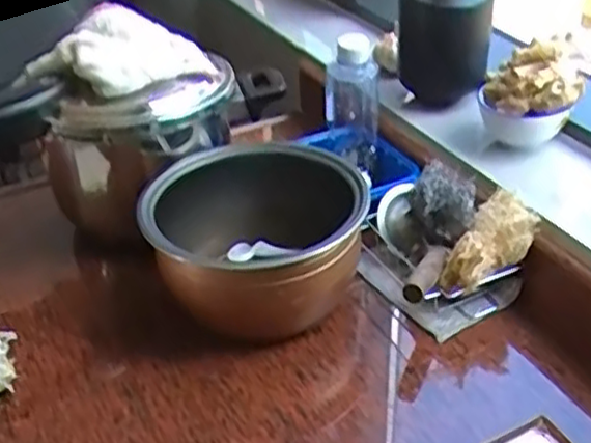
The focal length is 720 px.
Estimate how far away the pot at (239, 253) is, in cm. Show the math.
Opposite edges: (136, 212), (368, 212)
Physical span ≈ 22.0 cm
Span in the image = 368 − 136 = 232 px
Distance = focal length × physical span / span in the image = 720 × 22.0 / 232 = 68.3 cm
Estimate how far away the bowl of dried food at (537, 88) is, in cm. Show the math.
Opposite edges: (483, 123), (578, 70)
Physical span ≈ 11.0 cm
Span in the image = √((578 − 483)² + (123 − 70)²) = 109 px
Distance = focal length × physical span / span in the image = 720 × 11.0 / 109 = 72.7 cm
